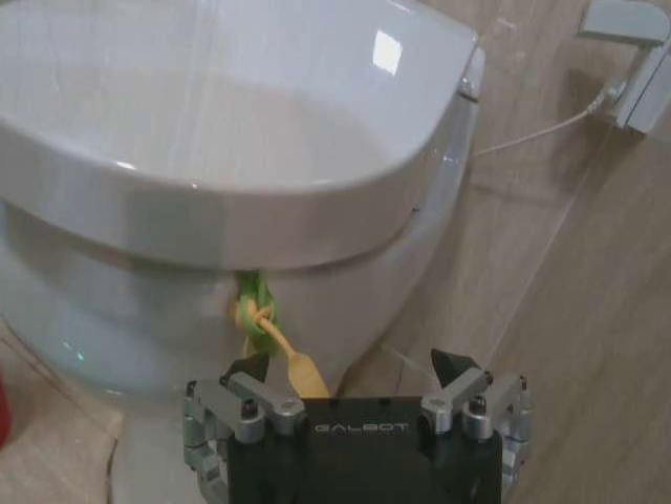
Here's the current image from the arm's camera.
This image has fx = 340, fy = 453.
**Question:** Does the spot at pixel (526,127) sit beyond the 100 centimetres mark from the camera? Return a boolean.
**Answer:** false

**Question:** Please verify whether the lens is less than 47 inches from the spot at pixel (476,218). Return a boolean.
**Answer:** true

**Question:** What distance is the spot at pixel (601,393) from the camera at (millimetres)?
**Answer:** approximately 444 millimetres

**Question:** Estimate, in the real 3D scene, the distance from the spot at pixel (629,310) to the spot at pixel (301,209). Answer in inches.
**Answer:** approximately 19.3 inches

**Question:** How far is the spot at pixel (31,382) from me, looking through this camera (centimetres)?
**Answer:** approximately 52.5 centimetres

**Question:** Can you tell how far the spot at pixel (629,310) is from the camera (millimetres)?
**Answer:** approximately 452 millimetres

